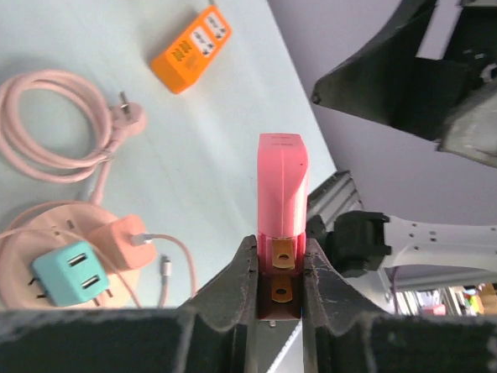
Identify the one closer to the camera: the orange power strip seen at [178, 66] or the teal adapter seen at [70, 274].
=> The teal adapter.
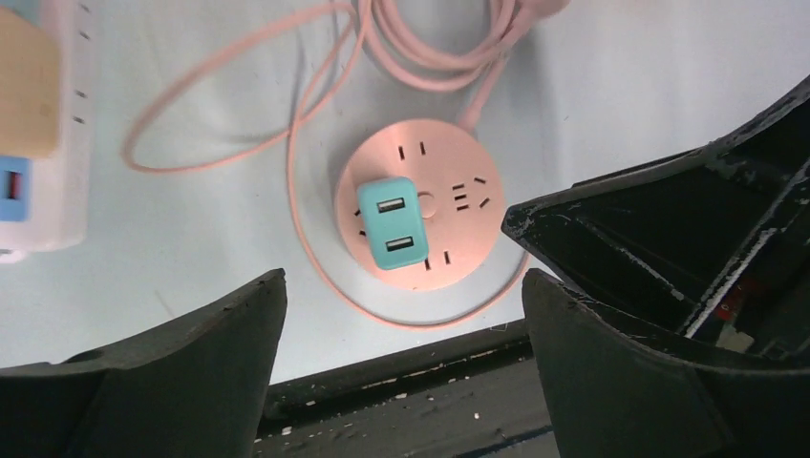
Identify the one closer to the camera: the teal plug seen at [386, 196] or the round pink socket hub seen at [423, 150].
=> The teal plug.
